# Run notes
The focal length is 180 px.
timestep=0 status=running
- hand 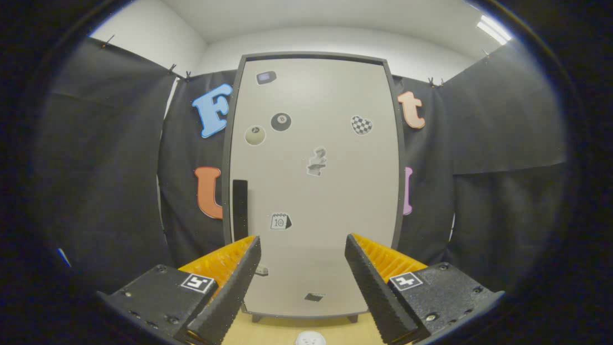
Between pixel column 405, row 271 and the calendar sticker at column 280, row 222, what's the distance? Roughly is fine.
31 cm
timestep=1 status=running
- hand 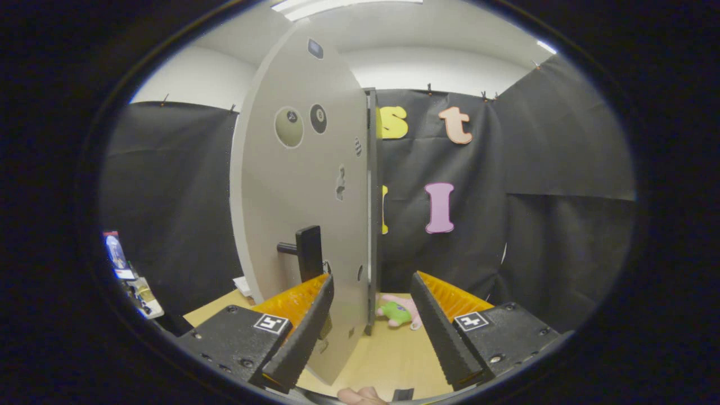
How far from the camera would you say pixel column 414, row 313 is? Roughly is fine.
57 cm
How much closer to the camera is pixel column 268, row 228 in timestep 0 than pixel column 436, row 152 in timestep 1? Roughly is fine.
53 cm
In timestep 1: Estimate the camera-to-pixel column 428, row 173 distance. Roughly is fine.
91 cm
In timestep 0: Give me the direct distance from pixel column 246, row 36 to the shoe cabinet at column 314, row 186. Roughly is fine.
223 cm
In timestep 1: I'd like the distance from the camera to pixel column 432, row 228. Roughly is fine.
91 cm
